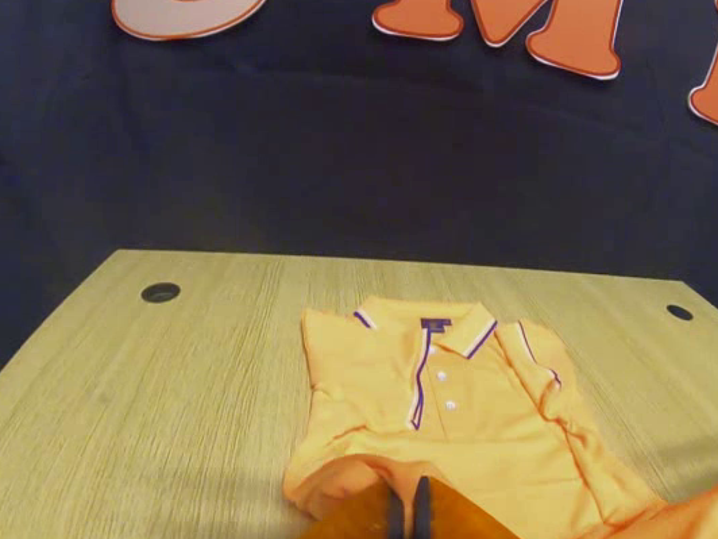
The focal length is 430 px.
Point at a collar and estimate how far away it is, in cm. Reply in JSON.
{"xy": [382, 312], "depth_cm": 52.5}
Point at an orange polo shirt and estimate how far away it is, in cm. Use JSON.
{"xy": [447, 400], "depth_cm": 40.8}
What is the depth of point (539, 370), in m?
0.449
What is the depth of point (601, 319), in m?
0.601
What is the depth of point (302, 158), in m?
0.578
